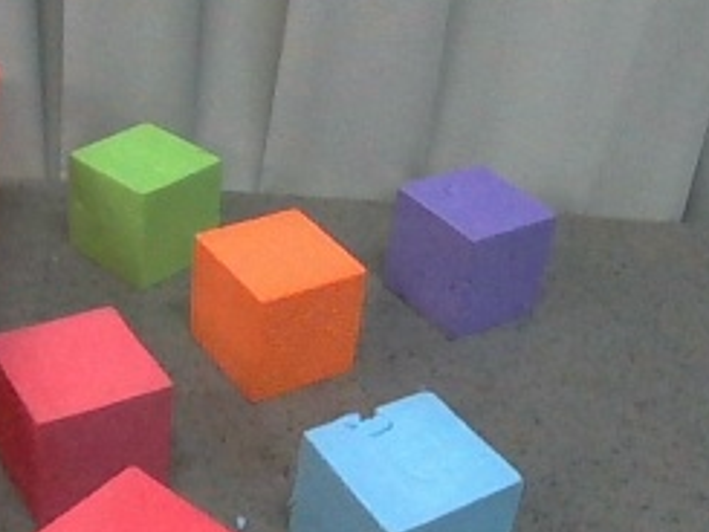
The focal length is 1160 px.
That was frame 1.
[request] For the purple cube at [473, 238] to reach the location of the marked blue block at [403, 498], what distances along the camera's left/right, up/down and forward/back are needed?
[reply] left: 0.063 m, then down: 0.102 m, then back: 0.155 m
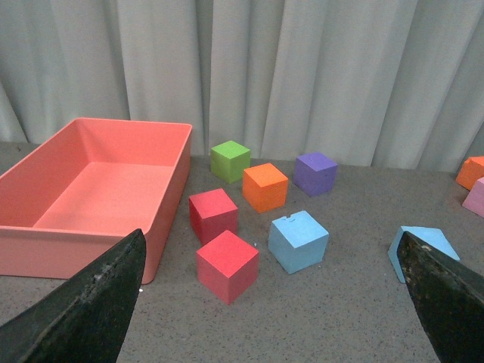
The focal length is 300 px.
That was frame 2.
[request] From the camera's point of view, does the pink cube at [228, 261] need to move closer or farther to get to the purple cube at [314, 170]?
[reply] farther
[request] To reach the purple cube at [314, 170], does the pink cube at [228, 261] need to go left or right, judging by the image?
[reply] right
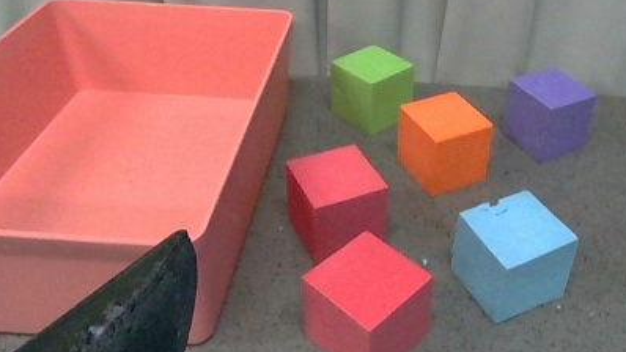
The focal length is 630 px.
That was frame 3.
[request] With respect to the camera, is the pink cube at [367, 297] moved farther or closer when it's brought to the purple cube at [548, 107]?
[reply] farther
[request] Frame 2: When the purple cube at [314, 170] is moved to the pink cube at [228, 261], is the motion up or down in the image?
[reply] down
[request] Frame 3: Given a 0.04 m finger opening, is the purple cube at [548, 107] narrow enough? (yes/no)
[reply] no
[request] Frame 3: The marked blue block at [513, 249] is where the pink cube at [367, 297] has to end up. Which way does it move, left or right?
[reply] right
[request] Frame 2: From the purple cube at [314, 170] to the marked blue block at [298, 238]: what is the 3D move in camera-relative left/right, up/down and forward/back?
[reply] left: 0.061 m, then down: 0.103 m, then back: 0.154 m
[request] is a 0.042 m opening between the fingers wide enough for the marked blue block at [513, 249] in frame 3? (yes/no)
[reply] no
